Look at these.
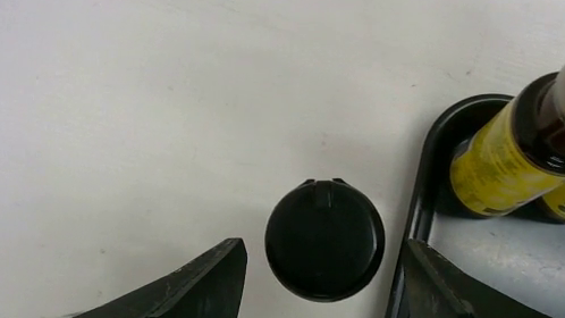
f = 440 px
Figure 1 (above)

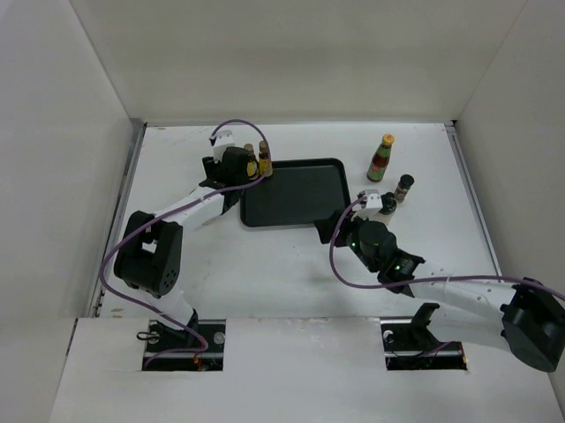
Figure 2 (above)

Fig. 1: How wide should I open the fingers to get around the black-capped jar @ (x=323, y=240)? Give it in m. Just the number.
0.041
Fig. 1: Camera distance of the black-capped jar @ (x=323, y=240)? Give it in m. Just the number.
0.147
